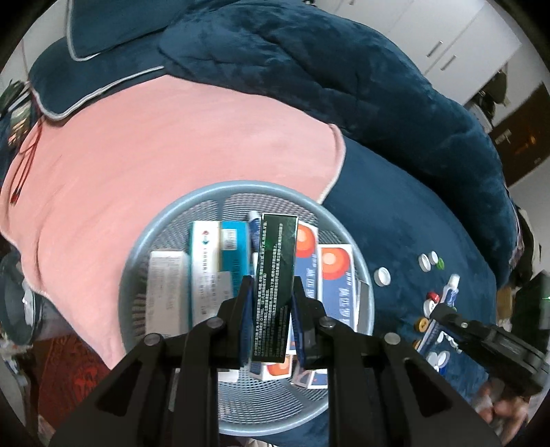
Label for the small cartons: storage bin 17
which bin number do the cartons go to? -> bin 17
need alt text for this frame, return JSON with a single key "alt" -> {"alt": "Robot gripper over a round mesh basket of small boxes on a bed with pink and blue bedding"}
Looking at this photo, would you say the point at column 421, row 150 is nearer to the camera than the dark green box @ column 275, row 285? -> No.
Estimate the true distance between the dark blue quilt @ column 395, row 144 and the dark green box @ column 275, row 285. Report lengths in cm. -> 52.3
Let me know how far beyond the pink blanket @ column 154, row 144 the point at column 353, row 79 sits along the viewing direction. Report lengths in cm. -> 10.6
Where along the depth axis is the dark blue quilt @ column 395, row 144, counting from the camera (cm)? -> 44.7
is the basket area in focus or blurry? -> mostly in focus
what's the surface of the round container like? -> It has a fine mesh of small holes with a smooth solid rim.
